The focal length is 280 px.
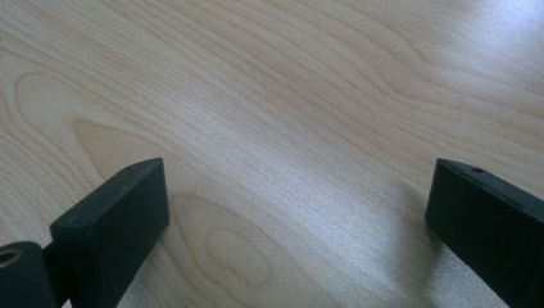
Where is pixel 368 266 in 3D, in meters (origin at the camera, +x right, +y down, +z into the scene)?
(0.032, 0.037, 0.091)

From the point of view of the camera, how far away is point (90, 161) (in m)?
0.109

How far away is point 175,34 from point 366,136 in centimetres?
10.7

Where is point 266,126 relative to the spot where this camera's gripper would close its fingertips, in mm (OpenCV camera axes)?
(-11, -18, 4)

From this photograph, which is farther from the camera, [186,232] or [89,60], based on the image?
[89,60]

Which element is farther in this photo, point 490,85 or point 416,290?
point 490,85

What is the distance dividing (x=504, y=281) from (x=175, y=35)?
156 mm

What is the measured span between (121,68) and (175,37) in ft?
0.099

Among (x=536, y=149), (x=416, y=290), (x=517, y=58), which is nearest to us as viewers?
(x=416, y=290)

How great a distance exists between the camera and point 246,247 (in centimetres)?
9.4

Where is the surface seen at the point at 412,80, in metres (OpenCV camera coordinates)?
(0.064, -0.034, 0.127)

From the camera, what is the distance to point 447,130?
0.115 m

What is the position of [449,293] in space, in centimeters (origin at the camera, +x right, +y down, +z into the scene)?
(5.6, 4.4, 8.8)

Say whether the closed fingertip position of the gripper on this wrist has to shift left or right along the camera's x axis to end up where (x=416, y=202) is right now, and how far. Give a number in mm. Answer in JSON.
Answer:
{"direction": "right", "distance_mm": 44}

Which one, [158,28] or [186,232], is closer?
[186,232]

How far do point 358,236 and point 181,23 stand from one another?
13.2 centimetres

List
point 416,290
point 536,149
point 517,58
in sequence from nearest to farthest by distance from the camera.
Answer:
point 416,290
point 536,149
point 517,58

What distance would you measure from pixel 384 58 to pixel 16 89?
0.171 meters

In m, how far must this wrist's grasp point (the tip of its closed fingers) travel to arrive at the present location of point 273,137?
0.015

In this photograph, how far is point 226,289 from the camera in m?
0.089

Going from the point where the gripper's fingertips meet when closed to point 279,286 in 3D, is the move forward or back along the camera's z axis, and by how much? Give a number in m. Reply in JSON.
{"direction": "back", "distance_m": 0.023}

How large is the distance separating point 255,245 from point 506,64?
0.142 meters

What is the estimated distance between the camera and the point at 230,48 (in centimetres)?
13.6

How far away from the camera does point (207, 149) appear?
111mm

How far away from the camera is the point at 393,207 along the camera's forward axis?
0.100 meters

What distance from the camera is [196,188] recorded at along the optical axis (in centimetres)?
10.4

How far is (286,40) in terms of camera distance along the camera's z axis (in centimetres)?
13.9
